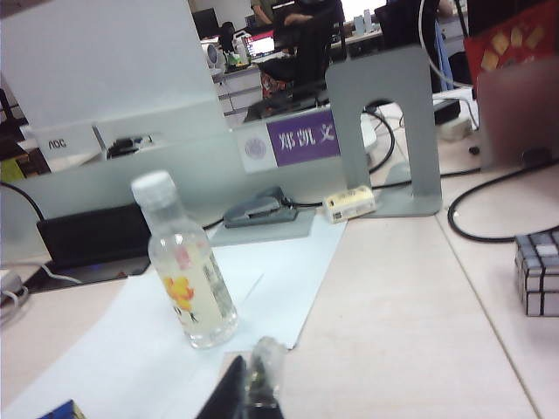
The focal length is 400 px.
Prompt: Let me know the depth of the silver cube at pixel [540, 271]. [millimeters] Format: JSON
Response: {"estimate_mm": 363}

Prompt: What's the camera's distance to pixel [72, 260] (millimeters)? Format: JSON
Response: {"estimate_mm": 778}

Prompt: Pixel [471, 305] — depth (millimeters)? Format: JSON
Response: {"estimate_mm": 419}

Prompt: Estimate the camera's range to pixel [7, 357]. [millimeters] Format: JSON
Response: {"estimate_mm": 542}

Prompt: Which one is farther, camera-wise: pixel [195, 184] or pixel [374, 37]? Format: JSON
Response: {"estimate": "pixel [374, 37]"}

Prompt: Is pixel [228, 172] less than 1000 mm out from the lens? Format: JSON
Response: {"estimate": true}

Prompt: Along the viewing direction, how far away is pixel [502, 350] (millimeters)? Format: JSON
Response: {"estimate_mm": 362}

